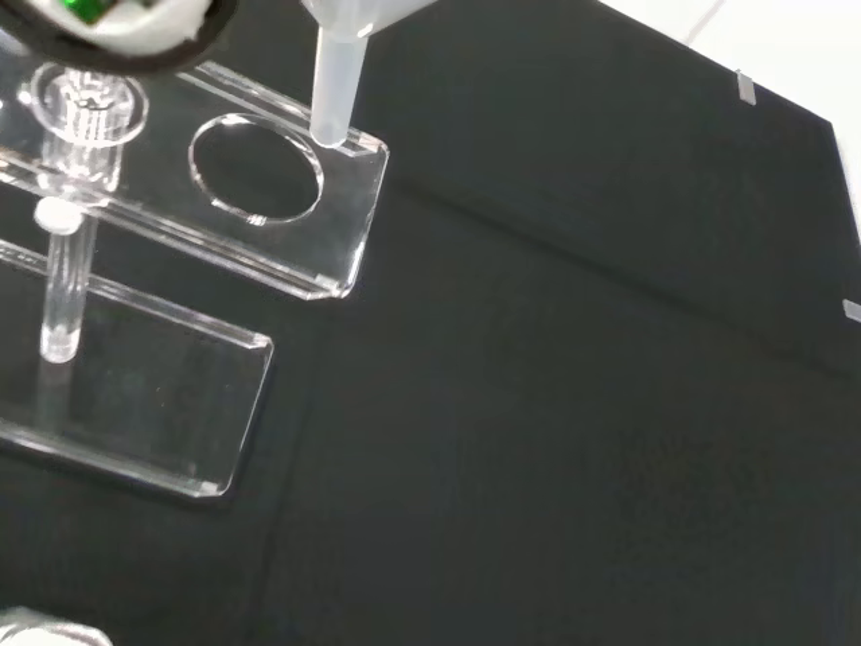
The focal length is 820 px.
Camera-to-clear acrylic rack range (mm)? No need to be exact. 510
